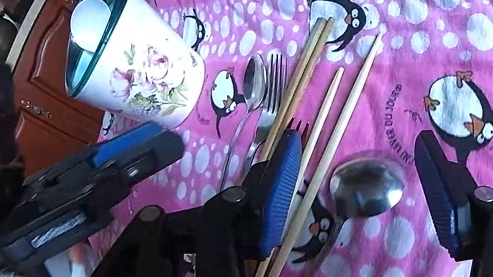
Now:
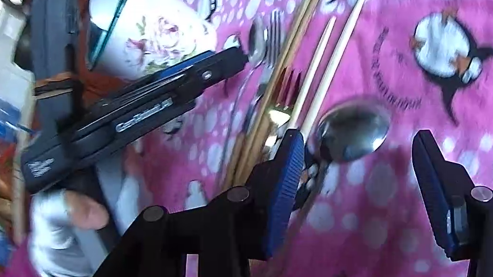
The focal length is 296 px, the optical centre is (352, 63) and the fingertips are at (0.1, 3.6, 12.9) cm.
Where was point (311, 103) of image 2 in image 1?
[321, 156]
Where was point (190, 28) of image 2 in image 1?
[180, 60]
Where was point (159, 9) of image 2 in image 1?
[148, 37]
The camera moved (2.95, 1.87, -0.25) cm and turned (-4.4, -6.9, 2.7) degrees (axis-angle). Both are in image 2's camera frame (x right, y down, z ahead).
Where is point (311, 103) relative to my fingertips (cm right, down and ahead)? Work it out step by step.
Match in image 1: (321, 156)
Lens distortion: small
Corrected for the turn = (321, 156) rotated by (4.4, 6.9, -2.7) degrees = (361, 132)
Parallax in x = 361 - 311 = 50 px
Pixels from centre = 361 - 352 = 9 px
Depth = (focal length * move right - pixels from centre * move ahead) / parallax = (296 * 2.95 - 9 * (-0.25)) / 50 = (873.2 - (-2.25)) / 50 = 875.45 / 50 = 17.5 cm
Right of the camera = (x - centre x) * depth / focal length = (311 - 352) * 17.5 / 296 = -2.4 cm
Down from the camera = (y - centre y) * depth / focal length = (103 - 63) * 17.5 / 296 = 2.4 cm
From the fingertips = (right, down, depth) - fingertips = (-2.4, 2.4, 17.5) - (0.1, 3.6, 12.9) = (-2.5, -1.2, 4.6) cm
Between the fingers? no
